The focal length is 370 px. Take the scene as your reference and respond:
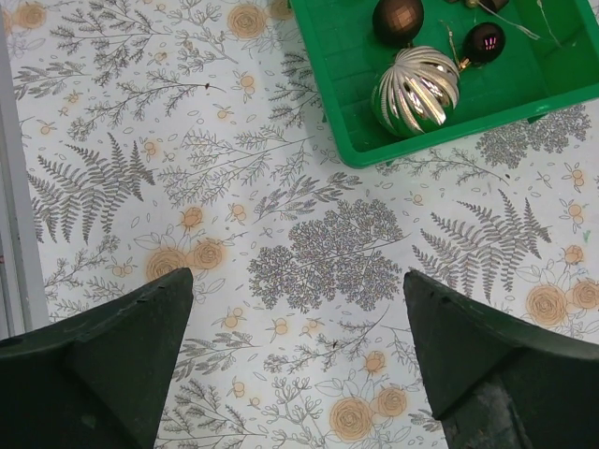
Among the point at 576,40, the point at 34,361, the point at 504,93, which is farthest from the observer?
the point at 504,93

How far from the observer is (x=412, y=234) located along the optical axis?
353mm

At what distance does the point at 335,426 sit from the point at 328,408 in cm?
1.7

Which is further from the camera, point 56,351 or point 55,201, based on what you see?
point 55,201

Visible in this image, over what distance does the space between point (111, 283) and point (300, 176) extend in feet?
0.684

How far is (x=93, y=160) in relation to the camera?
358mm

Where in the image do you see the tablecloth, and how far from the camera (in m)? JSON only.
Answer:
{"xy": [319, 262], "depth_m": 0.349}

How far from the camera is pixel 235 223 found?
35.3cm

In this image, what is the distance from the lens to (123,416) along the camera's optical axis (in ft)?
0.297

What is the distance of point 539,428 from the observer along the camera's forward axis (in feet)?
0.217

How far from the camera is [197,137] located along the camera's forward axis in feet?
1.184

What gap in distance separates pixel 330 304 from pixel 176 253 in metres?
0.155

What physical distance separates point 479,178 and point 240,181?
9.30 inches

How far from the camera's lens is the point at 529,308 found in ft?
1.136

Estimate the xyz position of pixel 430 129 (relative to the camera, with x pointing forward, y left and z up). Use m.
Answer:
(0.310, -0.110, 0.084)

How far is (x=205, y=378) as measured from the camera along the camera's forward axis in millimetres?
338

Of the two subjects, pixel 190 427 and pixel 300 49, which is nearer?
pixel 190 427

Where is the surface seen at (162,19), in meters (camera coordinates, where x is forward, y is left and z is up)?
(0.373, 0.143, 0.216)
